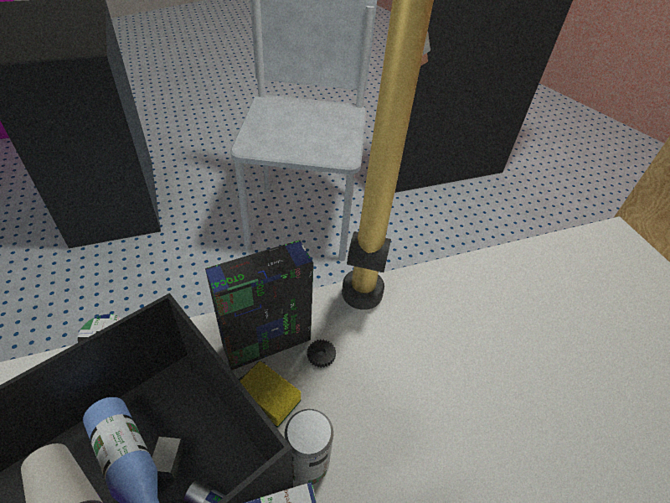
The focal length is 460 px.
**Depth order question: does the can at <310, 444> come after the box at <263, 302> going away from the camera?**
nope

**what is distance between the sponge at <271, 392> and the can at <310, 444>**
about 6.3 inches

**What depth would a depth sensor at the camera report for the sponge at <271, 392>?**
about 29.1 inches

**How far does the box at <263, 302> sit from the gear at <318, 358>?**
about 6.9 inches

